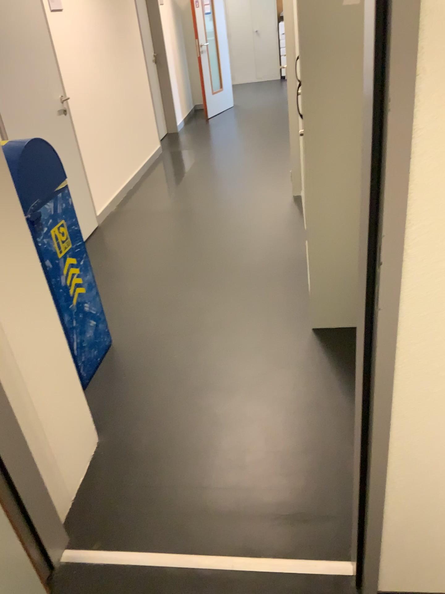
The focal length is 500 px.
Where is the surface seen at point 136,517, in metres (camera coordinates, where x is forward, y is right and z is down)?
(1.65, -0.28, 0.75)

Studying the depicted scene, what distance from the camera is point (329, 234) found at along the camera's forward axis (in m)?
2.23

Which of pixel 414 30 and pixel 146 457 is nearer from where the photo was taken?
pixel 414 30

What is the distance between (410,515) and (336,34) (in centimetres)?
163

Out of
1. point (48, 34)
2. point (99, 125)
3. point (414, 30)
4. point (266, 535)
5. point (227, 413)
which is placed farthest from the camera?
point (99, 125)

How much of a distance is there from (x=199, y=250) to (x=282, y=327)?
114 centimetres

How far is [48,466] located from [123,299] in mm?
1510

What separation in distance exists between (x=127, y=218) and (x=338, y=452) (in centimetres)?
296

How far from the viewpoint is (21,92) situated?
9.90 ft

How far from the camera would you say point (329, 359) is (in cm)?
228

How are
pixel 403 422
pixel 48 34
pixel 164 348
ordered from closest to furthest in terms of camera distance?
1. pixel 403 422
2. pixel 164 348
3. pixel 48 34

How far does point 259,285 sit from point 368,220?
2.10 metres

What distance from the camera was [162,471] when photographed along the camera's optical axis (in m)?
1.81

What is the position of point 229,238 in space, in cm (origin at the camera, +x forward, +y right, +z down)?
(358, 6, -37)

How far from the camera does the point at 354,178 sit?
1.98 m

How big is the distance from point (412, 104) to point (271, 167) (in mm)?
4401

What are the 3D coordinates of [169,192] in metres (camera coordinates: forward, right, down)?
(4.63, -0.49, -0.92)

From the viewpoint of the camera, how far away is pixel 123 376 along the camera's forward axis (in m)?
2.33

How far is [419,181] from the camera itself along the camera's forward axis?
30.6 inches

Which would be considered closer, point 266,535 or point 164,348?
point 266,535

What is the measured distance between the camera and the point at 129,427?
2.03m

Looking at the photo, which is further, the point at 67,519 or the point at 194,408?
the point at 194,408

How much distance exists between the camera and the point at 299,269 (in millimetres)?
3066
